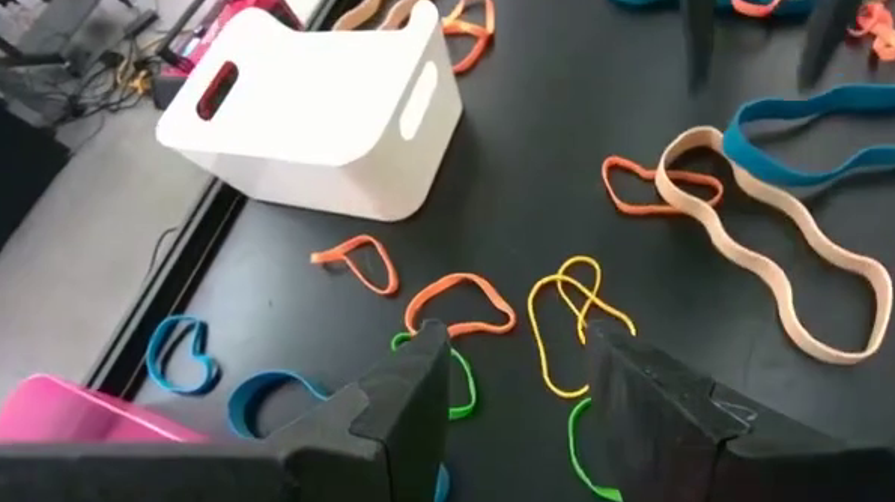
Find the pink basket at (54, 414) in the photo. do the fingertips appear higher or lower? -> Higher
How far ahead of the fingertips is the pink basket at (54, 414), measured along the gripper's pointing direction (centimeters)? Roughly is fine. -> Approx. 15 centimeters
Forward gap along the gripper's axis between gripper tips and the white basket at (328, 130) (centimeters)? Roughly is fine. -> Approx. 32 centimeters
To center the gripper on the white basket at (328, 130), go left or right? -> Left
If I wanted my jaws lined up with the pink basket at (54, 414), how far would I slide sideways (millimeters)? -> Left 275 millimeters
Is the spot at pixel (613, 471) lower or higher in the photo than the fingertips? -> Lower
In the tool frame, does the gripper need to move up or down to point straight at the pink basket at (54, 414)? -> Down
